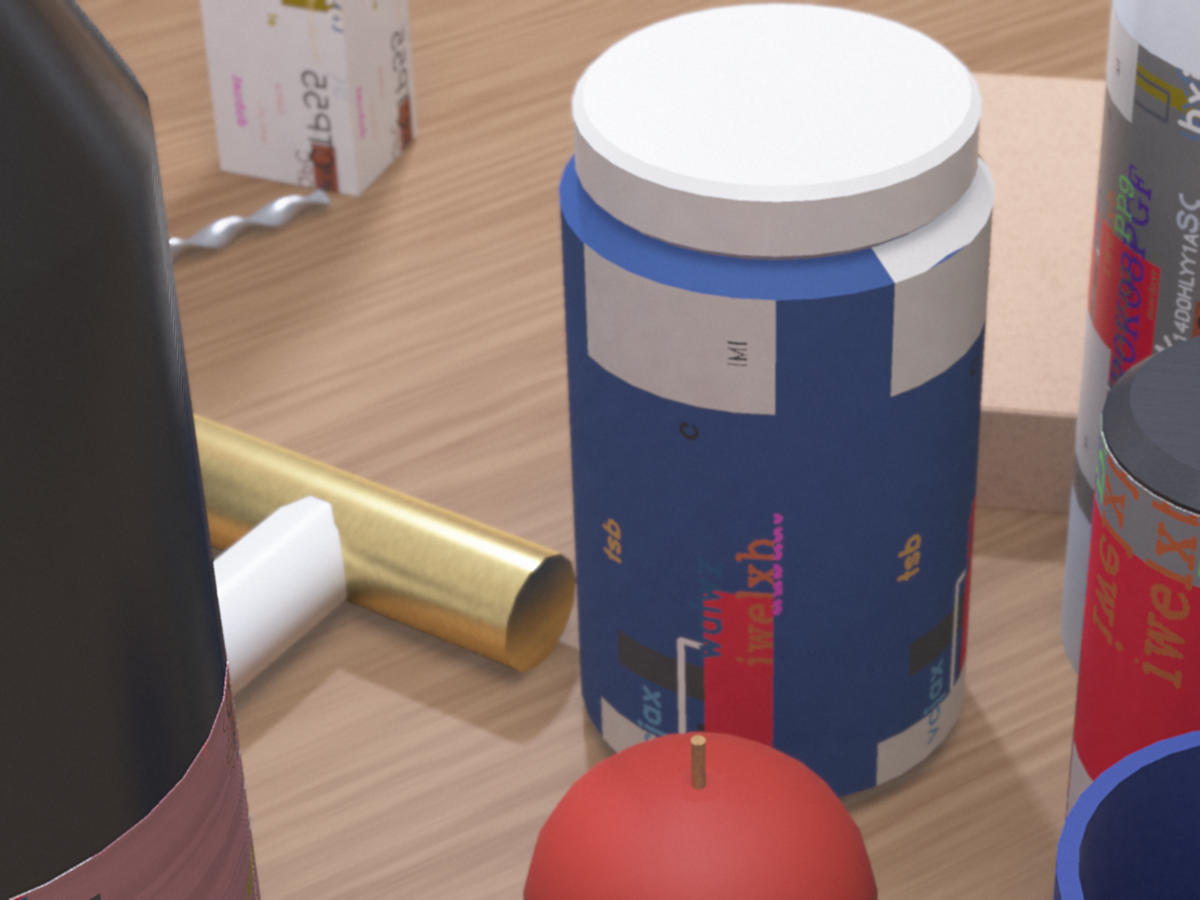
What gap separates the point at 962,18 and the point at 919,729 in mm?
353

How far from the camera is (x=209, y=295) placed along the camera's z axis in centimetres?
72.8

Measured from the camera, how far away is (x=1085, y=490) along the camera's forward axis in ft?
1.86

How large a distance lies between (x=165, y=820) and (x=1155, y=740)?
0.593ft

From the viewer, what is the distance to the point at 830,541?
0.51 meters

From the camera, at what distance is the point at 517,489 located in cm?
65.1

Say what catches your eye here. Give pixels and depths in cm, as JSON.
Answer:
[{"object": "jar", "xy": [776, 384], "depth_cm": 49.3}]

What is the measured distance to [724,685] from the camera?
535 mm

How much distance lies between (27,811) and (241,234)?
1.461ft

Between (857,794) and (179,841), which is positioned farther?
(857,794)

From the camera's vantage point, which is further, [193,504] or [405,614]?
[405,614]

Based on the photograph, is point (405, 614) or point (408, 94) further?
point (408, 94)

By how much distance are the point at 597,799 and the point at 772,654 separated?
61 mm

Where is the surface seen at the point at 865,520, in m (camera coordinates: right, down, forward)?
(0.049, 0.013, 0.514)

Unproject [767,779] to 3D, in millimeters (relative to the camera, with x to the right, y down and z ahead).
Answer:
(29, 57, 480)

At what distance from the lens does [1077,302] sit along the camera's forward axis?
0.66 metres

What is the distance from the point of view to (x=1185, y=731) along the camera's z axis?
44.2 cm

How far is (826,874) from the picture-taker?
0.47 meters
